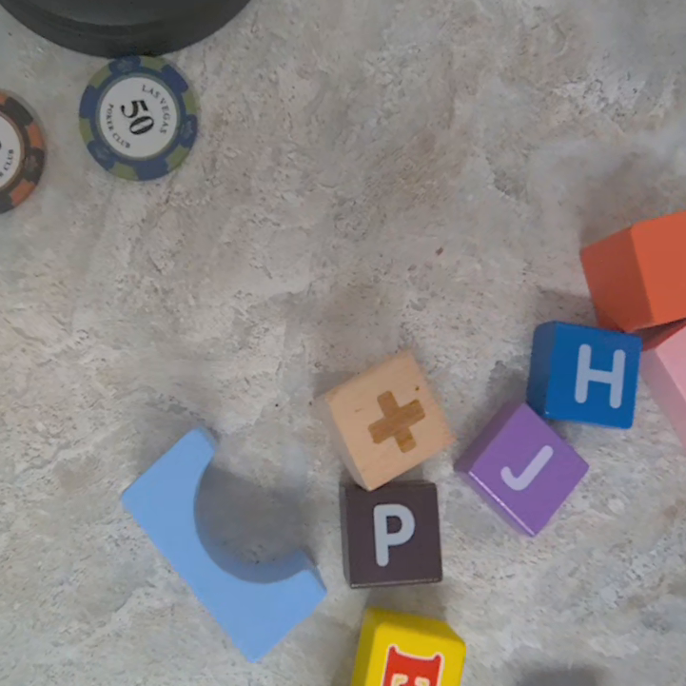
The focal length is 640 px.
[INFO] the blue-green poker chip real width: 3.9 centimeters.
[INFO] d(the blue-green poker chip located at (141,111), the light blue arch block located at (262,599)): 15.1 centimeters.
